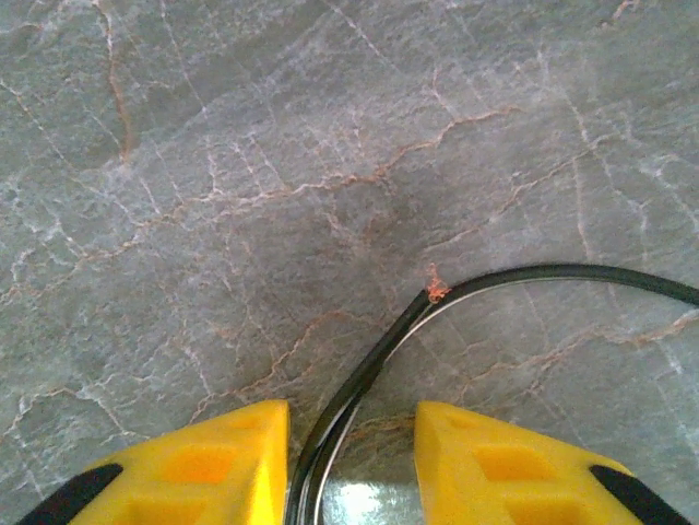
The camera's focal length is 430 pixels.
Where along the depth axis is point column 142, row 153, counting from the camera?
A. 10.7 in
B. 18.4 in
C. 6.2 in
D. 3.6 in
D. 3.6 in

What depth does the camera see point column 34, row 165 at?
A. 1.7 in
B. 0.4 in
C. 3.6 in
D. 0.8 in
C. 3.6 in

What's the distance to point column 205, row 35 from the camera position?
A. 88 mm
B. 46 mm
A. 88 mm

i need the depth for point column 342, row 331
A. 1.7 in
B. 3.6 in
B. 3.6 in

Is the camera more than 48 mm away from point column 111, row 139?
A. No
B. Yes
B. Yes

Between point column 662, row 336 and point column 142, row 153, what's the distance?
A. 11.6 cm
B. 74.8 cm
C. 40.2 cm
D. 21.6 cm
A. 11.6 cm

